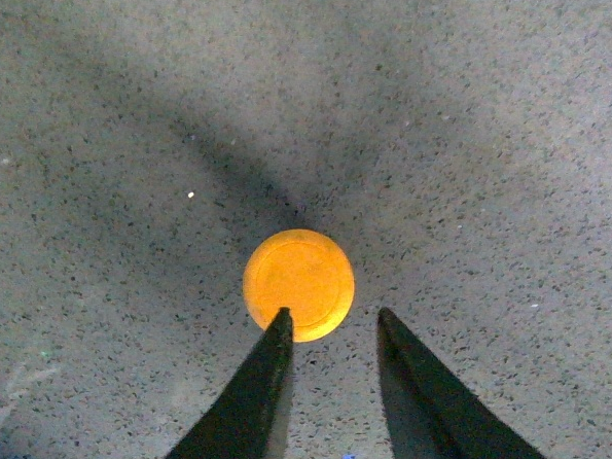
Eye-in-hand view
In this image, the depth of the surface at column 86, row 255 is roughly 21.5 cm.
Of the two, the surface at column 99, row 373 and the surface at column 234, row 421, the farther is the surface at column 99, row 373.
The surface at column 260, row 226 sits 21.7 cm from the camera.
